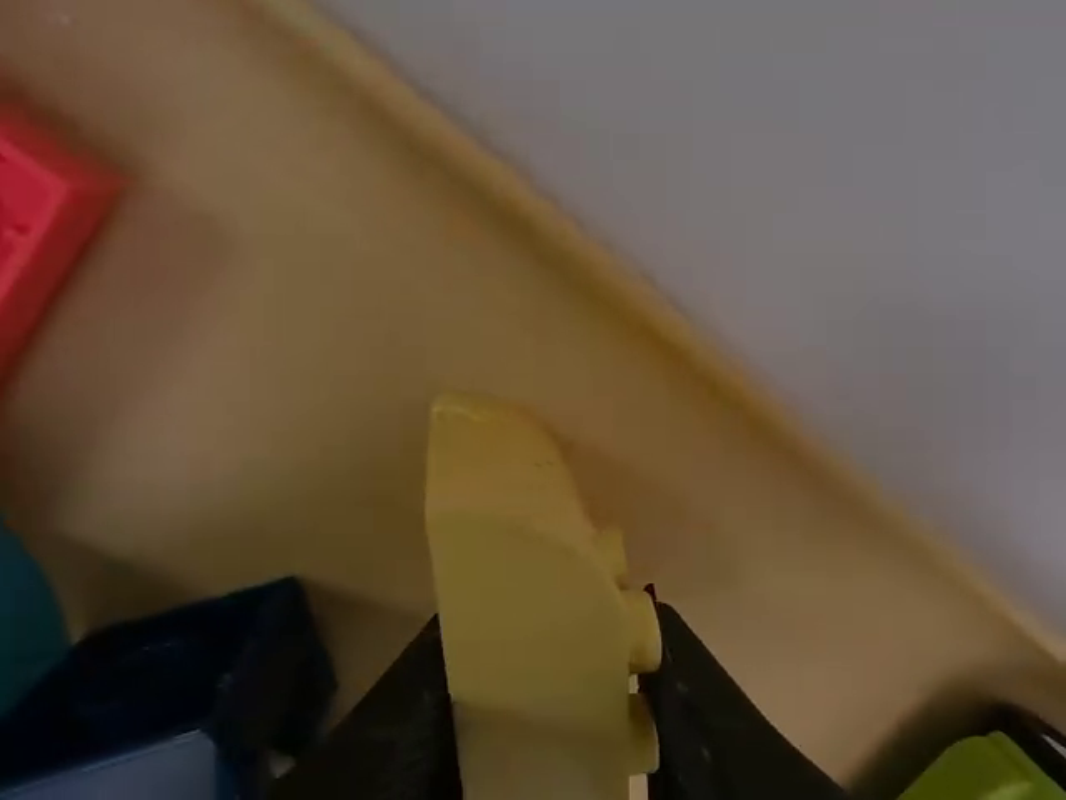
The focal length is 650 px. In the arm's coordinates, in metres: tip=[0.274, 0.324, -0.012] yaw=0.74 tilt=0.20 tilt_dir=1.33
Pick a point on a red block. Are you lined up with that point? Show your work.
Red block: at (42, 217)
Where the gripper would land: (550, 642)
Gap right in the image ≈ -0.052 m
Gap up in the image ≈ 0.060 m
Image right, in the arm's axes = (cos(yaw), sin(yaw)) = (cos(0.74), sin(0.74)) = (0.738, 0.674)
Image up, in the arm's axes = (-sin(yaw), cos(yaw)) = (-0.674, 0.738)
Move = gap right × image right + gap up × image up = -0.052 × (0.738, 0.674) + 0.060 × (-0.674, 0.738) = (-0.079, 0.009) m
Goal = tip + move = (0.274, 0.324) + (-0.079, 0.009) = (0.195, 0.333) m
Distance to move = √((-0.079)² + 0.009²) = 0.080 m
Lined up (within 0.02 m)? 0.080 ≥ 0.02, so no
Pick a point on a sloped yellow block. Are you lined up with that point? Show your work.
Sloped yellow block: at (518, 617)
Where the gripper would land: (550, 642)
Gap right in the image ≈ -0.006 m
Gap up in the image ≈ 0.018 m
Image right, in the arm's axes = (cos(yaw), sin(yaw)) = (cos(0.74), sin(0.74)) = (0.738, 0.674)
Image up, in the arm's axes = (-sin(yaw), cos(yaw)) = (-0.674, 0.738)
Move = gap right × image right + gap up × image up = -0.006 × (0.738, 0.674) + 0.018 × (-0.674, 0.738) = (-0.017, 0.009) m
Goal = tip + move = (0.274, 0.324) + (-0.017, 0.009) = (0.257, 0.333) m
Distance to move = √((-0.017)² + 0.009²) = 0.019 m
Lined up (within 0.02 m)? 0.019 < 0.02, so yes
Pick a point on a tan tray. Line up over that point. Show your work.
Tan tray: at (557, 224)
Where the gripper would land: (550, 642)
Gap right in the image ≈ 0.002 m
Gap up in the image ≈ 0.058 m
Image right, in the arm's axes = (cos(yaw), sin(yaw)) = (cos(0.74), sin(0.74)) = (0.738, 0.674)
Image up, in the arm's axes = (-sin(yaw), cos(yaw)) = (-0.674, 0.738)
Move = gap right × image right + gap up × image up = 0.002 × (0.738, 0.674) + 0.058 × (-0.674, 0.738) = (-0.038, 0.044) m
Goal = tip + move = (0.274, 0.324) + (-0.038, 0.044) = (0.236, 0.368) m
Distance to move = √((-0.038)² + 0.044²) = 0.058 m
Lined up before the move (within 0.02 m)? 0.058 ≥ 0.02, so no
